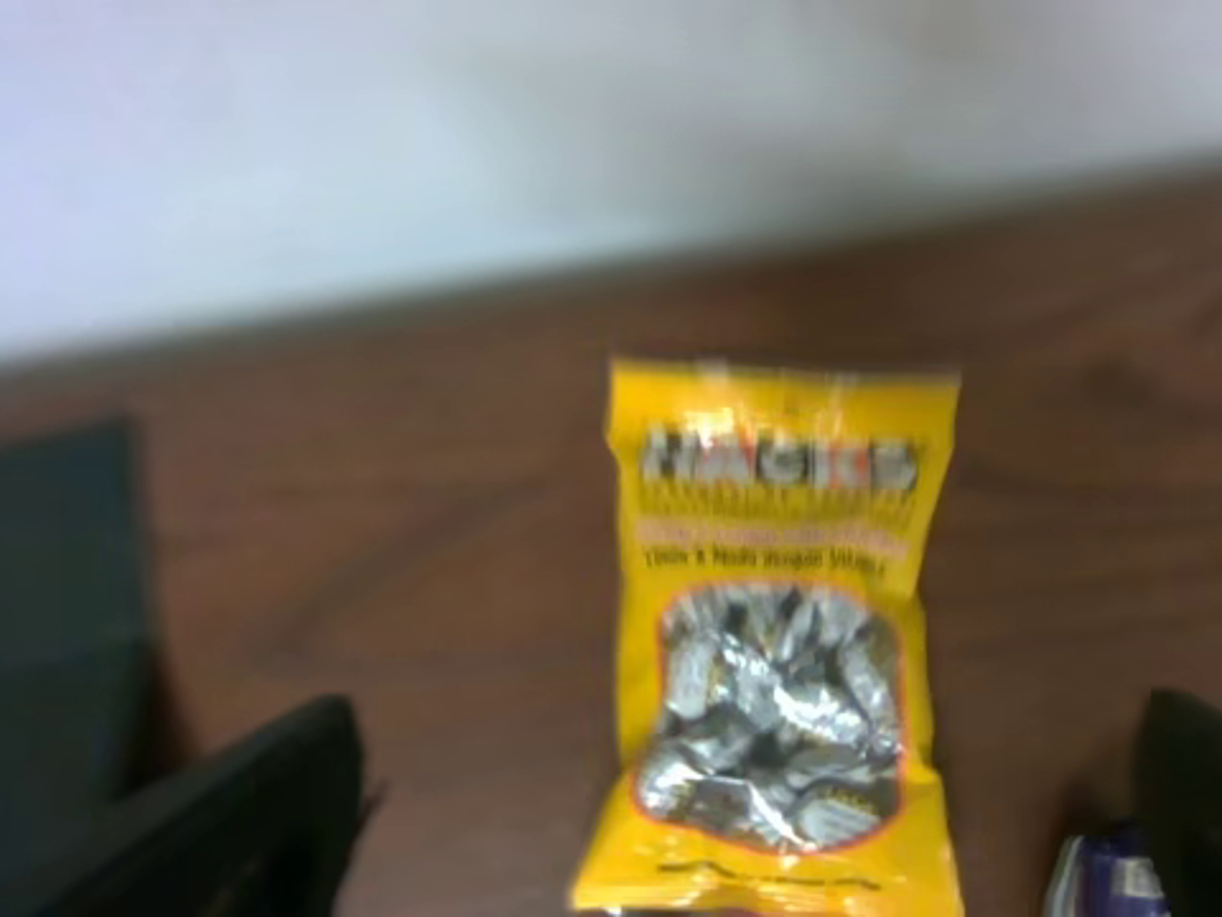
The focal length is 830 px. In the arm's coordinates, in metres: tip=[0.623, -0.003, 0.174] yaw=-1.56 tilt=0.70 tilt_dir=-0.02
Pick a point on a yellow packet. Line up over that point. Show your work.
Yellow packet: at (775, 816)
Going straight down, the gripper lands at: (725, 715)
Offset right in the picture: about 0.015 m
Offset up in the picture: about -0.028 m
Picture right, in the arm's axes = (cos(yaw), sin(yaw)) = (cos(-1.56), sin(-1.56)) = (0.011, -1.000)
Picture up, in the arm's axes = (-sin(yaw), cos(yaw)) = (1.000, 0.011)
Move = offset right * picture right + offset up * picture up = 0.015 * (0.011, -1.000) + (-0.028) * (1.000, 0.011) = (-0.028, -0.015) m
New position = tip + move = (0.623, -0.003) + (-0.028, -0.015) = (0.595, -0.018) m
Distance to move = sqrt((-0.028)^2 + (-0.015)^2) = 0.032 m
Lined up already (within 0.02 m)? 0.032 >= 0.02, so no
